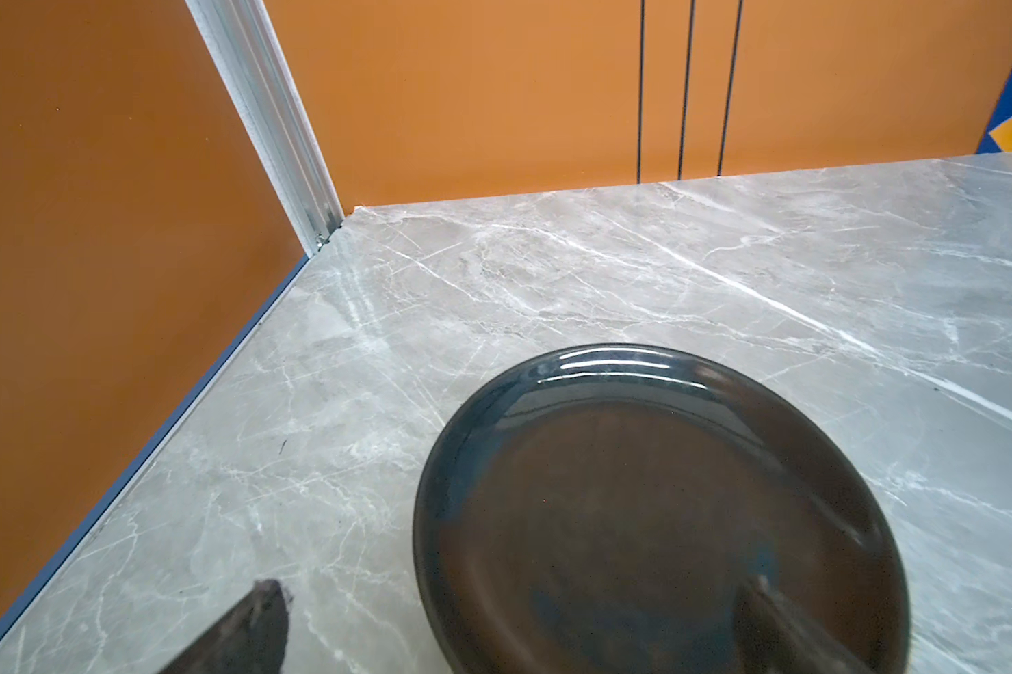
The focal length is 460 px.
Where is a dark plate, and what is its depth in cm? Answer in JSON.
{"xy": [618, 507], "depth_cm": 16.8}
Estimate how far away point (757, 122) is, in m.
0.401
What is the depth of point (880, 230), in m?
0.312
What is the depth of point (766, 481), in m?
0.168
